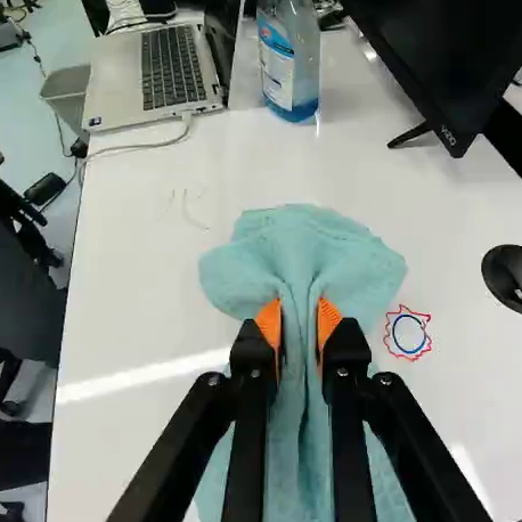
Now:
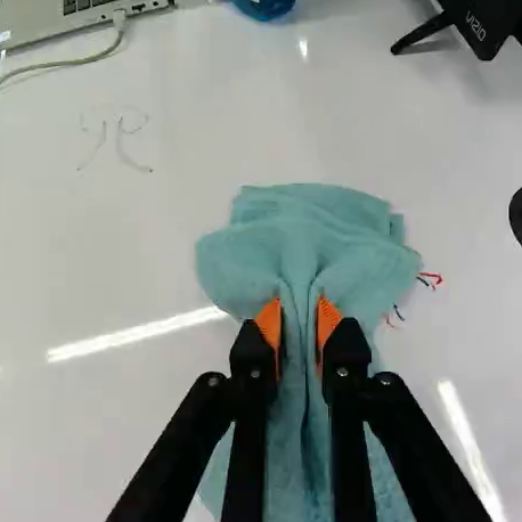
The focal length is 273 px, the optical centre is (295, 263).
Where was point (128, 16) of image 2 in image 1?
[193, 115]
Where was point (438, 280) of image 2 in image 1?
[428, 319]
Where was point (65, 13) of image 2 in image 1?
[145, 108]
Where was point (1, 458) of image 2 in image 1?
[75, 451]
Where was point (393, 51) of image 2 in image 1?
[389, 146]
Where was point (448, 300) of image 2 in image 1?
[436, 334]
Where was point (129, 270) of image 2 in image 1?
[189, 302]
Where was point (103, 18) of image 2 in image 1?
[174, 114]
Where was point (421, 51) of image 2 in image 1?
[410, 147]
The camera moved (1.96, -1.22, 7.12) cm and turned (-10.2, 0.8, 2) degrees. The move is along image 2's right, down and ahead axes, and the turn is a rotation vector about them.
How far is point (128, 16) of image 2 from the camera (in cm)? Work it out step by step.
Match in image 1: (193, 115)
Lens distortion: too large to triangulate
Depth ≈ 32.6 cm
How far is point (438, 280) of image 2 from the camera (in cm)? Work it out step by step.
Match in image 1: (428, 319)
Lens distortion: small
Corrected for the turn = (428, 319) rotated by (10.2, -0.8, -2) degrees = (422, 265)
Disparity in x = 422 - 438 = -16 px
Pixels from centre = 422 - 295 = 127 px
Depth = (focal length · move right - pixels from centre · move ahead) / disparity = (273 · 1.96 - 127 · 7.12) / (-16) = (535.08 - 904.24) / (-16) = -369.16 / (-16) = 23.1 cm
